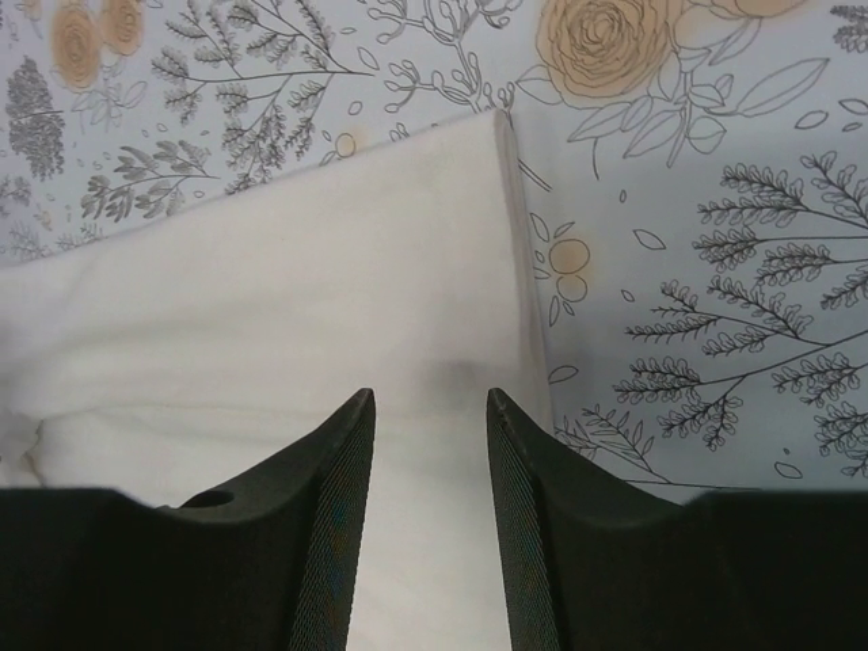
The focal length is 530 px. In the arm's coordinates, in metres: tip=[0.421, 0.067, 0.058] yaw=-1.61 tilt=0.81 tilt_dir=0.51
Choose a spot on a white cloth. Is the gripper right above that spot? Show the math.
White cloth: pixel (179, 346)
Where the gripper would land: (492, 363)
Gap right in the picture: about -0.167 m
Gap up in the picture: about -0.012 m, after correcting for the viewing angle (in raw pixels, the point is above the landing spot)
Picture right, in the arm's axes = (cos(yaw), sin(yaw)) = (cos(-1.61), sin(-1.61)) = (-0.039, -0.999)
Picture up, in the arm's axes = (-sin(yaw), cos(yaw)) = (0.999, -0.039)
Move = gap right * picture right + gap up * picture up = -0.167 * (-0.039, -0.999) + (-0.012) * (0.999, -0.039) = (-0.005, 0.167) m
New position = tip + move = (0.421, 0.067) + (-0.005, 0.167) = (0.416, 0.234) m
Length of the move = sqrt((-0.005)^2 + 0.167^2) = 0.167 m
Lined up (within 0.02 m)? 0.167 >= 0.02, so no
